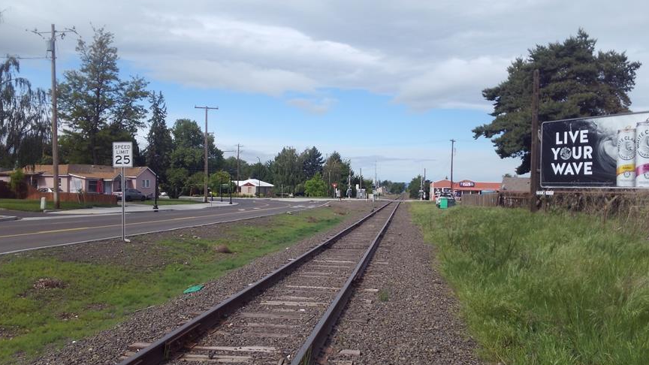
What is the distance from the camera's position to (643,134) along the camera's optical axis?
78.7 ft

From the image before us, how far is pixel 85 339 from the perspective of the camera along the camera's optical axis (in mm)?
7338

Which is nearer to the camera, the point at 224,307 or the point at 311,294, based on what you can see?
the point at 224,307

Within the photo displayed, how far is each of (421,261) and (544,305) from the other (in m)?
7.36

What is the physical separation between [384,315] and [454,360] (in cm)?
232

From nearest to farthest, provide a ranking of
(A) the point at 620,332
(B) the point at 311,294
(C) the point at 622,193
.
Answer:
(A) the point at 620,332 < (B) the point at 311,294 < (C) the point at 622,193

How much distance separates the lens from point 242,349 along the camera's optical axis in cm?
658

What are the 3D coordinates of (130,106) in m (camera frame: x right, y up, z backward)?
(-25.05, 9.82, -73.57)

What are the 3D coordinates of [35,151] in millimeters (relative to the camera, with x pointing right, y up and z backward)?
(-22113, 2378, -43635)

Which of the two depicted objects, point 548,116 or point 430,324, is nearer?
point 430,324

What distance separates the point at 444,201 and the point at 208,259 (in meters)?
44.1

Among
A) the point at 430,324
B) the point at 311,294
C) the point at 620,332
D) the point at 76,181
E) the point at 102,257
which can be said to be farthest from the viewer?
the point at 76,181

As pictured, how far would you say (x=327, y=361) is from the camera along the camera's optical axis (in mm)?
6182

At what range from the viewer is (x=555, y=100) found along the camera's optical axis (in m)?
49.7

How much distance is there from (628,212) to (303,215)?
25.9 metres

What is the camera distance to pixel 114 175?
68.0 meters

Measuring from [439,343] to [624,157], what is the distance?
21.4 m

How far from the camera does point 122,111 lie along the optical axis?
7293 centimetres

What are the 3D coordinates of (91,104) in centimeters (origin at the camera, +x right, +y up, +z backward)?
(-2863, 962, -7002)

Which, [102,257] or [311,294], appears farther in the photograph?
[102,257]

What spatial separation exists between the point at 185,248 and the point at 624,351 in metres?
13.5

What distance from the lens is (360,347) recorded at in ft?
22.1

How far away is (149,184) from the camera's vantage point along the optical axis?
77197mm
